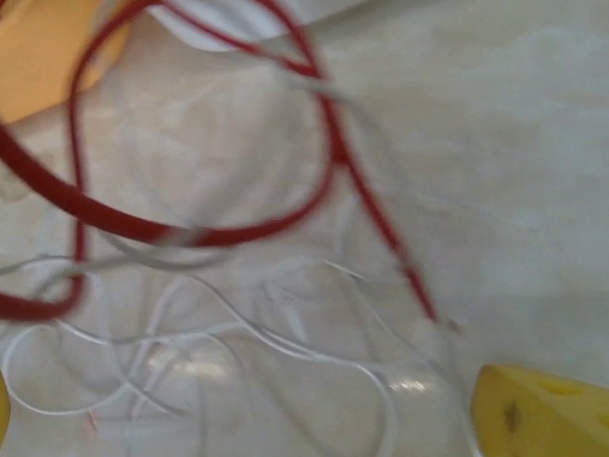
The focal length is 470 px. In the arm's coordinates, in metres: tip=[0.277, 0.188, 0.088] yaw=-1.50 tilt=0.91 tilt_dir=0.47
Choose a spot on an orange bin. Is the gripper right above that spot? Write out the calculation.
Orange bin: pixel (19, 63)
Going straight down, the gripper lands at: (341, 390)
Error right in the picture ≈ -0.126 m
Error up in the picture ≈ 0.141 m
Picture right, in the arm's axes = (cos(yaw), sin(yaw)) = (cos(-1.50), sin(-1.50)) = (0.071, -0.997)
Picture up, in the arm's axes = (-sin(yaw), cos(yaw)) = (0.997, 0.071)
Move = error right · picture right + error up · picture up = -0.126 · (0.071, -0.997) + 0.141 · (0.997, 0.071) = (0.132, 0.136) m
New position = tip + move = (0.277, 0.188) + (0.132, 0.136) = (0.409, 0.324) m
Length of the move = √(0.132² + 0.136²) = 0.190 m
Lined up (within 0.02 m)? 0.190 ≥ 0.02, so no
